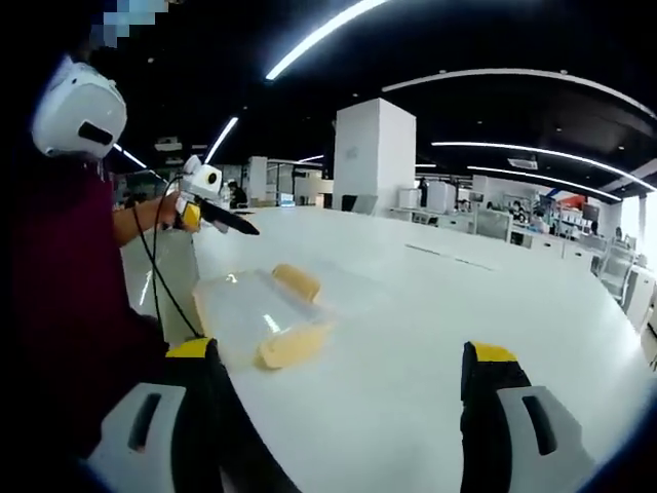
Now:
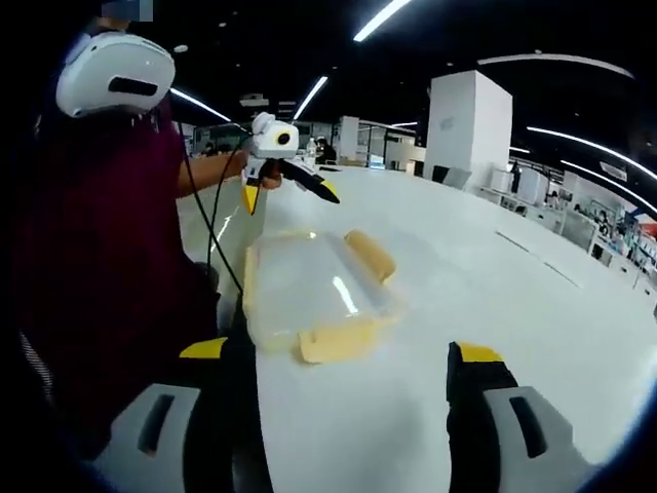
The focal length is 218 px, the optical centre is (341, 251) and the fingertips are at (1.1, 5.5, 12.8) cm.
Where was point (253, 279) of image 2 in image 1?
[204, 314]
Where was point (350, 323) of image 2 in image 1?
[298, 333]
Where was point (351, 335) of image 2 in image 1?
[301, 343]
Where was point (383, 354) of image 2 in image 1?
[329, 356]
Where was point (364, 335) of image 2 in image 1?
[311, 342]
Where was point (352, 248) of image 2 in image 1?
[280, 279]
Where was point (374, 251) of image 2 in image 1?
[301, 277]
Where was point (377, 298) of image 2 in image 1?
[310, 313]
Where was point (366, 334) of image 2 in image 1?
[313, 341]
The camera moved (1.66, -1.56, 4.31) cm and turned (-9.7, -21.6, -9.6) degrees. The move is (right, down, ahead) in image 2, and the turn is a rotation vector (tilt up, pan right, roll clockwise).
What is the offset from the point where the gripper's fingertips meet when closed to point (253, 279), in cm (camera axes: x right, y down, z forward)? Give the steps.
In image 1: (204, 314)
Lens distortion: too large to triangulate
Estimated depth ≈ 22.1 cm
Right of the camera ≈ -9.5 cm
Down from the camera ≈ 3.1 cm
Offset = (right, down, depth) - fingertips = (-9.5, 3.1, 22.1) - (1.1, 5.5, 12.8) = (-10.6, -2.4, 9.3) cm
Between the fingers? no
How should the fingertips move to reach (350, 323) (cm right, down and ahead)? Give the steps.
In image 1: (298, 333)
Lens distortion: too large to triangulate
Estimated depth ≈ 18.4 cm
Right of the camera ≈ 0.8 cm
Down from the camera ≈ 6.3 cm
Offset = (right, down, depth) - fingertips = (0.8, 6.3, 18.4) - (1.1, 5.5, 12.8) = (-0.3, 0.8, 5.6) cm
Between the fingers? no
